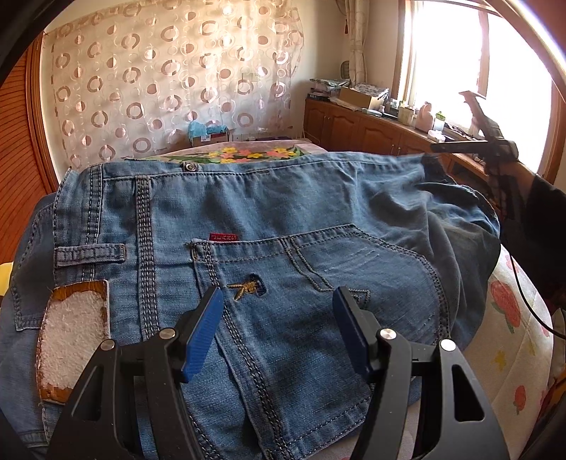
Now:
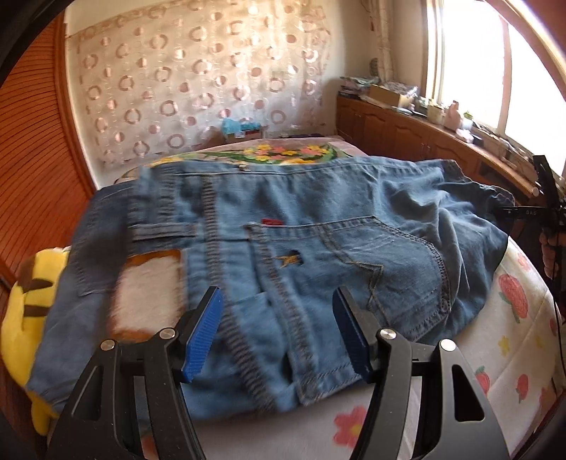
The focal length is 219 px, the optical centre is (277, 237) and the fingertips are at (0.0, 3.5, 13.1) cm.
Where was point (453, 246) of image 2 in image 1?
[449, 258]
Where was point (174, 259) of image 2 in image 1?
[99, 294]
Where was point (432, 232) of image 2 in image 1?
[423, 242]
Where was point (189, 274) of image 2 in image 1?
[115, 315]
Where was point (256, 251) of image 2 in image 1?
[203, 280]
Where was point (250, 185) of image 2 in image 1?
[196, 189]
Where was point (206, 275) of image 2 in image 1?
[136, 316]
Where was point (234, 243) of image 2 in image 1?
[174, 269]
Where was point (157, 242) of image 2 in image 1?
[81, 270]
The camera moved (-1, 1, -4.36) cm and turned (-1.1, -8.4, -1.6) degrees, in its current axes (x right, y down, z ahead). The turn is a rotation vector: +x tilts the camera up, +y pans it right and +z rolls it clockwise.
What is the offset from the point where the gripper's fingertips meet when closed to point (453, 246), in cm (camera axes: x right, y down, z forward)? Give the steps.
In image 1: (449, 258)
Lens distortion: too large to triangulate
Depth by eye ≈ 17.4 cm
Right of the camera ≈ 18.4 cm
Down from the camera ≈ 0.9 cm
From the fingertips = (right, down, depth) - fingertips = (18.4, 0.9, 17.4) - (0.0, 3.5, 13.1) = (18.4, -2.6, 4.3) cm
Between the fingers? no
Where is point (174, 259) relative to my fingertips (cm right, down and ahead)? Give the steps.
In image 1: (99, 294)
Lens distortion: too large to triangulate
Depth by eye ≈ 14.1 cm
Right of the camera ≈ -7.2 cm
Down from the camera ≈ 1.5 cm
From the fingertips = (right, down, depth) - fingertips = (-7.2, 1.5, 14.1) - (0.0, 3.5, 13.1) = (-7.2, -2.0, 1.0) cm
Between the fingers? no
